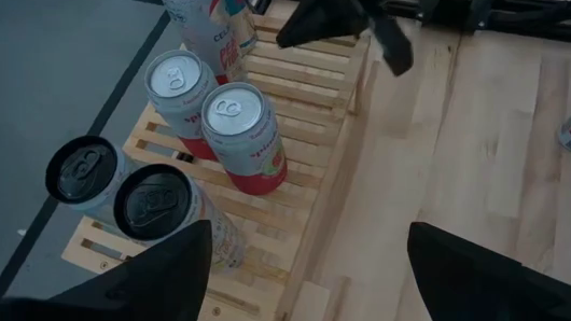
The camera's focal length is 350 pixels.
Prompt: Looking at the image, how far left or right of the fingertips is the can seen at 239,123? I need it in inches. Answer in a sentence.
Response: For the fingers to line up with the can seen at 239,123, the hand should shift 1.9 in to the left.

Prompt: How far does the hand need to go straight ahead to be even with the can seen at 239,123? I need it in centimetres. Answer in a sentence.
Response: The forward distance from the fingertips along the gripper's pointing direction to the can seen at 239,123 is 18.8 cm.

